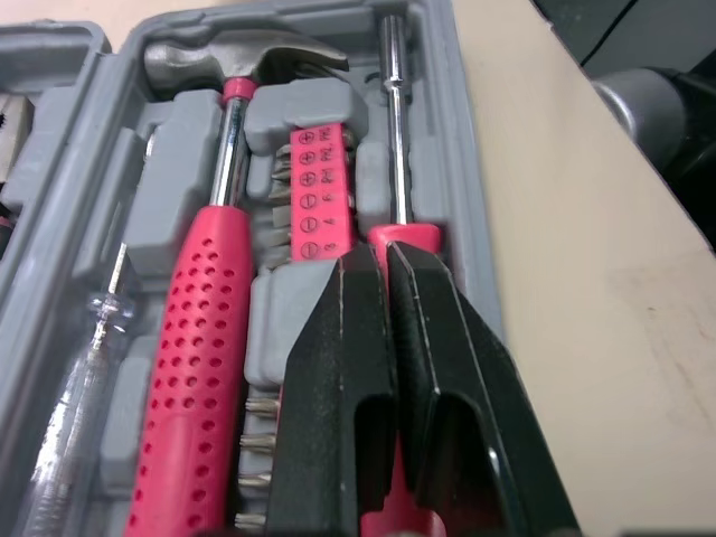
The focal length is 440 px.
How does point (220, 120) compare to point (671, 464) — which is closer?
point (671, 464)

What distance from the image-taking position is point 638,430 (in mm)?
94

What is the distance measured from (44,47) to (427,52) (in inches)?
6.01

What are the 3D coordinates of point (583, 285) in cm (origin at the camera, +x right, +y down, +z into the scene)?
(5.7, 0.5, 11.1)

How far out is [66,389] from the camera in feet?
0.341

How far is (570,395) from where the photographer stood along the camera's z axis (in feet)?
0.326

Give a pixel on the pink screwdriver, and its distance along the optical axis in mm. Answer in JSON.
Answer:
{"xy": [391, 123], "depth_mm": 137}

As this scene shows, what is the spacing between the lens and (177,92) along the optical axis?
159mm

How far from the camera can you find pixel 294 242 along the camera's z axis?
0.112m

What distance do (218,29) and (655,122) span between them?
0.759 ft

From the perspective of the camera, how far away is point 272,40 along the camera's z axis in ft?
0.490

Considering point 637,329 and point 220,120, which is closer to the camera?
point 637,329

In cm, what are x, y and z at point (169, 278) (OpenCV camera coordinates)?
(-5.2, 0.3, 11.9)

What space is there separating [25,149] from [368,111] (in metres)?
0.115

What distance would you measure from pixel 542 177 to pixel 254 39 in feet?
0.358

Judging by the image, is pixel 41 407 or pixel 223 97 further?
pixel 223 97

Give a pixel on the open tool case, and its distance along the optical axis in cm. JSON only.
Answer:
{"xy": [465, 168], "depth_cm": 11.9}

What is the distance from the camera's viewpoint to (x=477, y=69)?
0.506 feet

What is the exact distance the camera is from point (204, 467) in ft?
0.290
